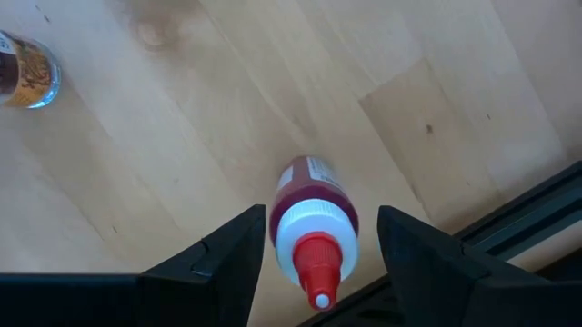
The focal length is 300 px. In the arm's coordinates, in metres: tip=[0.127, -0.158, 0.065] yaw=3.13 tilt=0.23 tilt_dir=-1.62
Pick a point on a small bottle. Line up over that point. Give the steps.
Small bottle: at (313, 204)
Spot straight below the gripper: (320, 217)
Error right in the image ≈ -0.004 m
Error up in the image ≈ 0.008 m
Image right, in the arm's axes = (cos(yaw), sin(yaw)) = (cos(3.13), sin(3.13)) = (-1.000, 0.012)
Image up, in the arm's axes = (-sin(yaw), cos(yaw)) = (-0.012, -1.000)
Move = error right · image right + error up · image up = -0.004 · (-1.000, 0.012) + 0.008 · (-0.012, -1.000) = (0.004, -0.008) m
Goal = tip + move = (0.127, -0.158) + (0.004, -0.008) = (0.131, -0.166) m
Distance to move = √(0.004² + (-0.008)²) = 0.009 m
Lined up to begin with (within 0.02 m)? 0.009 < 0.02, so yes
